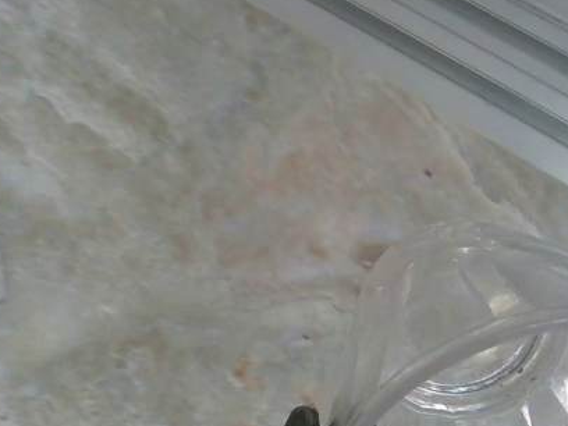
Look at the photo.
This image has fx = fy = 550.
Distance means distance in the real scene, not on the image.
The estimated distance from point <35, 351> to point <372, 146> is 6.4 in.
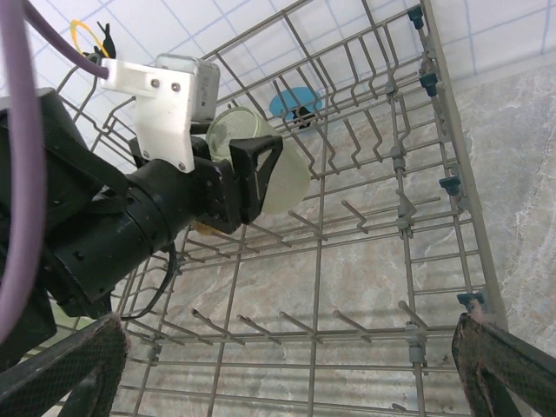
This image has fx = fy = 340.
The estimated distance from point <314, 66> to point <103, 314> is 15.6 in.
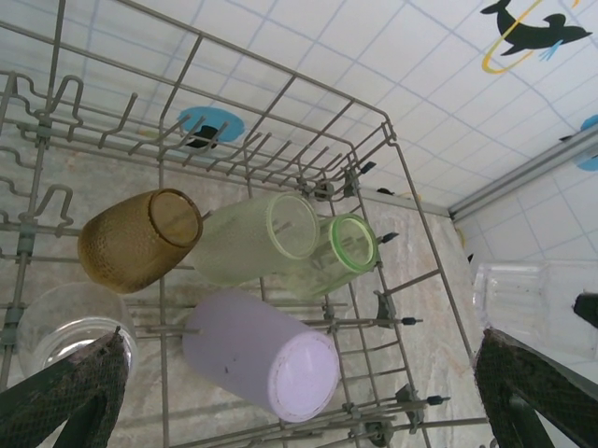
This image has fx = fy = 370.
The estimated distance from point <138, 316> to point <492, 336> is 13.0 in.
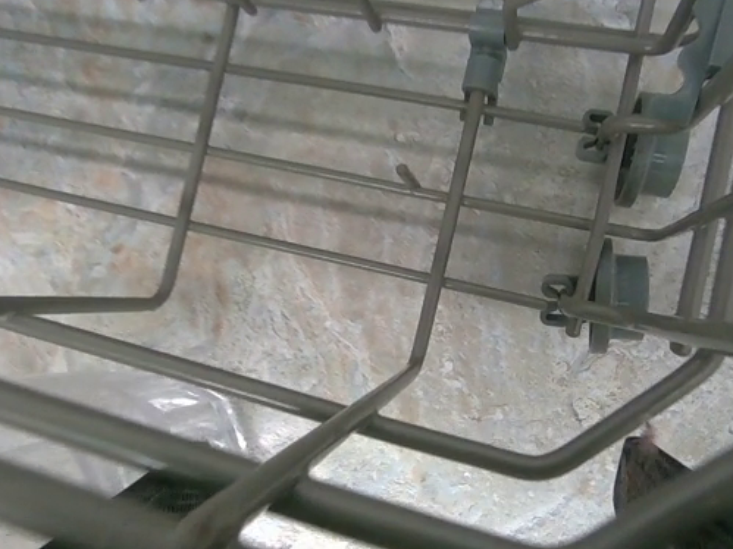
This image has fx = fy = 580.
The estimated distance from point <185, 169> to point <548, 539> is 7.6 in.
